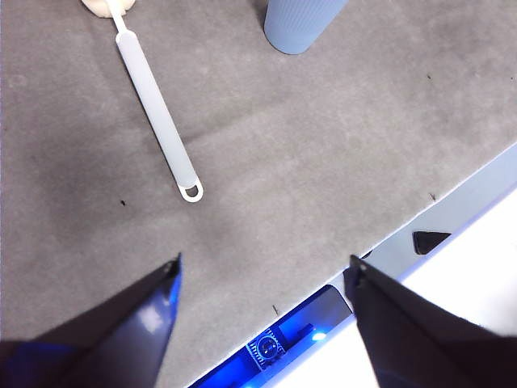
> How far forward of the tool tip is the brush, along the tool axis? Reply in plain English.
Roughly 21.8 centimeters.
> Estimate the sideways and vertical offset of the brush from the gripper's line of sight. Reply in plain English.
You'd go 9.7 centimeters to the left and 3.6 centimeters up.
